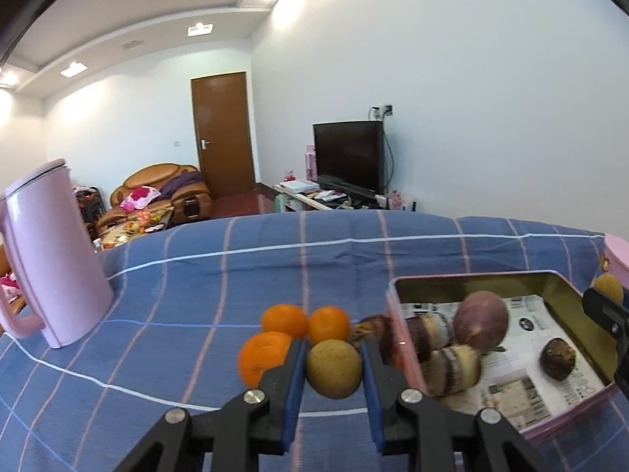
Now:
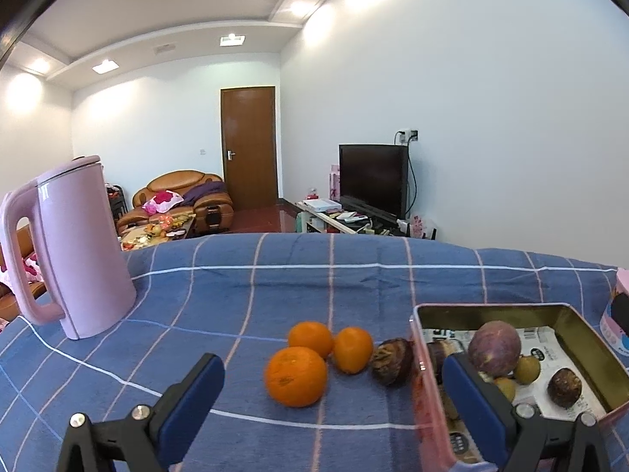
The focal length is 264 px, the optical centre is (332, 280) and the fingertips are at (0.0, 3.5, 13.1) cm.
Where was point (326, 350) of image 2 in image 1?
[300, 333]
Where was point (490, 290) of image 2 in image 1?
[472, 259]
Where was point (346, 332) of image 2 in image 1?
[321, 313]
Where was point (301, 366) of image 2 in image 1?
[273, 351]
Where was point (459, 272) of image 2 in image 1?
[438, 242]
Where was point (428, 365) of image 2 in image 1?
[407, 342]
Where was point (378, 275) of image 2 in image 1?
[352, 250]
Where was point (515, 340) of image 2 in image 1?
[502, 311]
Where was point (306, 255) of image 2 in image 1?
[277, 236]
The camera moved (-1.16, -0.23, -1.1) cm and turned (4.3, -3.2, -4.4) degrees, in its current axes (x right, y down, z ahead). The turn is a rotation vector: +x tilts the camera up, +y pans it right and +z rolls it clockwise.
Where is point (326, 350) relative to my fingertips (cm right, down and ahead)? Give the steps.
Match in image 1: (300, 333)
Lens distortion: small
With the camera's turn undone = (300, 333) rotated by (-4.3, 3.2, 4.4) degrees = (310, 351)
Parallax in x = 310 - 326 = -16 px
Pixels from centre = 310 - 332 = -22 px
Depth = (focal length × move right - pixels from centre × move ahead) / parallax = (264 × (-1.16) - (-22) × (-1.1)) / (-16) = (-306.24 - 24.2) / (-16) = -330.44 / (-16) = 20.7 cm
Right of the camera = (x - centre x) × depth / focal length = (326 - 332) × 20.7 / 264 = -0.5 cm
Down from the camera = (y - centre y) × depth / focal length = (350 - 280) × 20.7 / 264 = 5.5 cm
From the fingertips = (right, down, depth) - fingertips = (-0.5, 5.5, 20.7) - (0.0, 3.5, 13.1) = (-0.5, 2.0, 7.6) cm
Between the fingers? no
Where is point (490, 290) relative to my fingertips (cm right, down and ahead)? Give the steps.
Match in image 1: (472, 259)
Lens distortion: too large to triangulate
Depth by eye ≈ 26.7 cm
Right of the camera ≈ 18.3 cm
Down from the camera ≈ 1.2 cm
From the fingertips = (right, down, depth) - fingertips = (18.3, 1.2, 26.7) - (0.0, 3.5, 13.1) = (18.3, -2.3, 13.6) cm
Between the fingers? no
